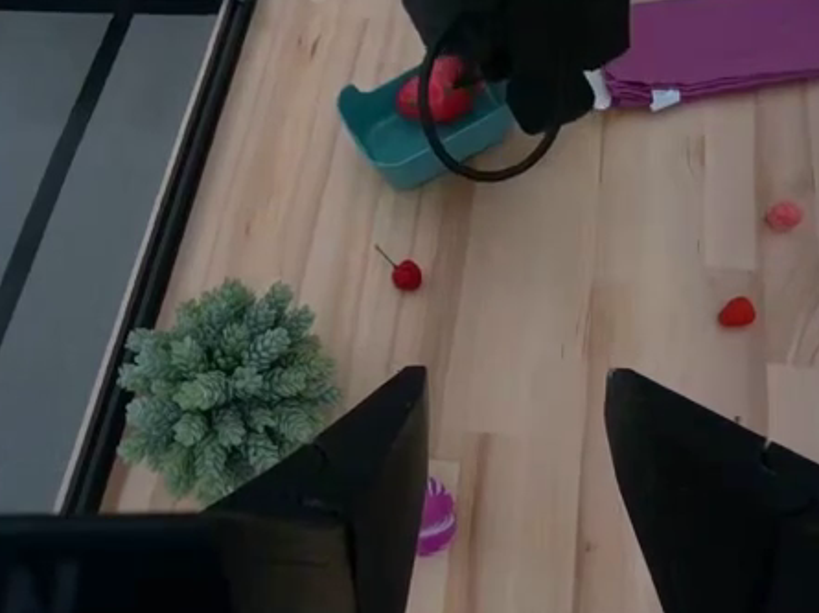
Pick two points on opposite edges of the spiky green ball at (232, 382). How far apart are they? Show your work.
Real size ≈ 13.9 cm
Edges: (120, 446), (314, 337)
Size in the image = √((314 − 120)² + (446 − 337)²) = 223 px
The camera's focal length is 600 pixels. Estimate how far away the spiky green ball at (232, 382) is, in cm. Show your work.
Depth = focal length × real size / size in the image = 600 × 13.9 / 223 = 37.4 cm
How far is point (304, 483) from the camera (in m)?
0.065
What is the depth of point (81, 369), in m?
1.437
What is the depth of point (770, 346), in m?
0.470
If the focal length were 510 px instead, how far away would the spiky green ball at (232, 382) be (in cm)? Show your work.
Depth = focal length × real size / size in the image = 510 × 13.9 / 223 = 31.8 cm
